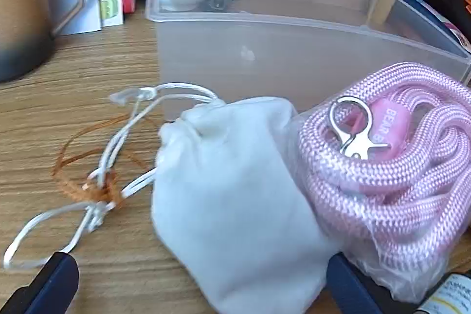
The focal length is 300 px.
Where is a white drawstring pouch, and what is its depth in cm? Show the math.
Pixel: (231, 214)
Opposite edges: (167, 247), (289, 132)
Span in the image = √((289 − 167)² + (247 − 132)²) = 168 px
Real span ≈ 6.4 cm
Depth = focal length × real span ÷ span in the image = 300 × 6.4 ÷ 168 = 11.4 cm
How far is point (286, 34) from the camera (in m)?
0.147
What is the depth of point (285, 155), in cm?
10.8
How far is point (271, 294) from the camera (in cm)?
10.6
